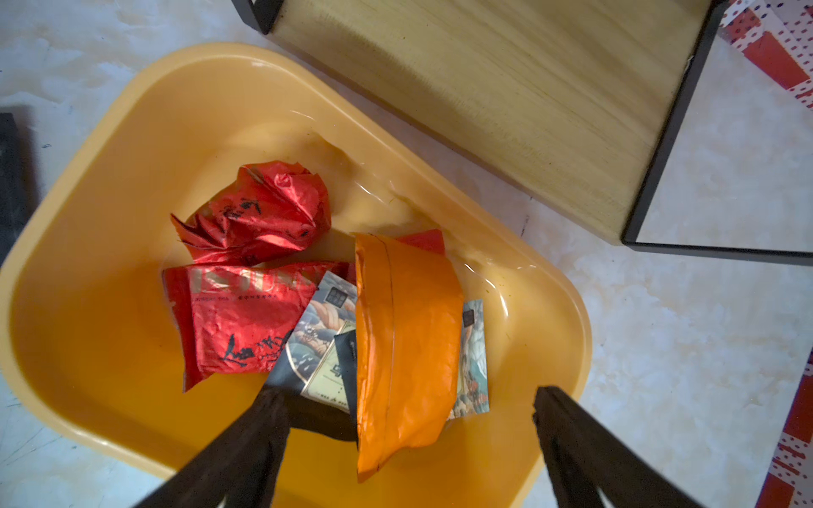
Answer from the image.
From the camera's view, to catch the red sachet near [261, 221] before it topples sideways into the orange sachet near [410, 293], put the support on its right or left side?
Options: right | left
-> right
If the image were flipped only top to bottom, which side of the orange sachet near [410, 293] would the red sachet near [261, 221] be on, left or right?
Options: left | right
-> left
